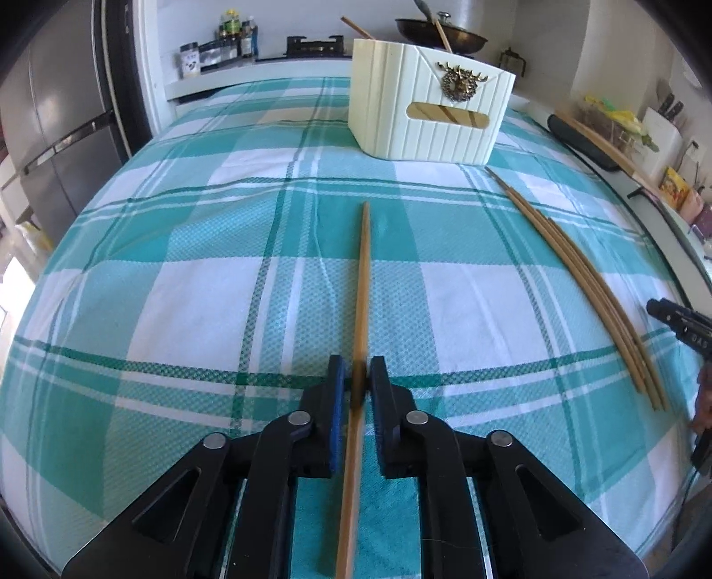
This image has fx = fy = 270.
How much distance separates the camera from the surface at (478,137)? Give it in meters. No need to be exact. ~0.24 metres
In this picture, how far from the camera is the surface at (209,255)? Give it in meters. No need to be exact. ~0.17 metres
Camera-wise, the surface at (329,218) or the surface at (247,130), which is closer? the surface at (329,218)
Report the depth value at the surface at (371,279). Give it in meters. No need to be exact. ~0.16 metres
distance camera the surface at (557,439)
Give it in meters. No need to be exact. ~0.10 metres
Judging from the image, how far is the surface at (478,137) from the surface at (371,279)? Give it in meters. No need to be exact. ~0.22 metres
